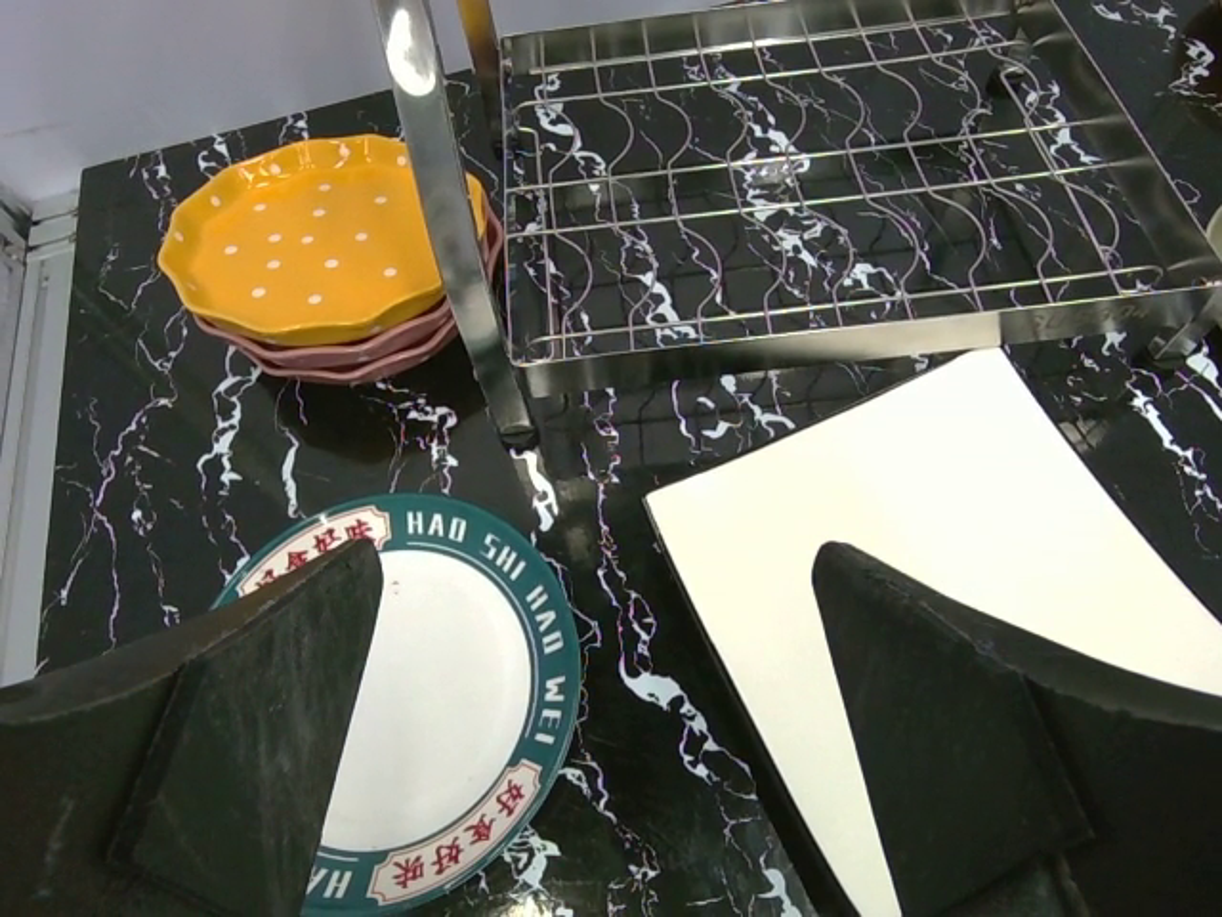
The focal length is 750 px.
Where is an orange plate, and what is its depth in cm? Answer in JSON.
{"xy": [298, 249], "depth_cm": 46.4}
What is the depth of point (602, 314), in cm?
48.4
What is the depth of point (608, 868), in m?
0.333
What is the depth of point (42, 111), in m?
0.554
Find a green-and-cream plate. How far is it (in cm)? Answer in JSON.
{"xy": [464, 715], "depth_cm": 36.3}
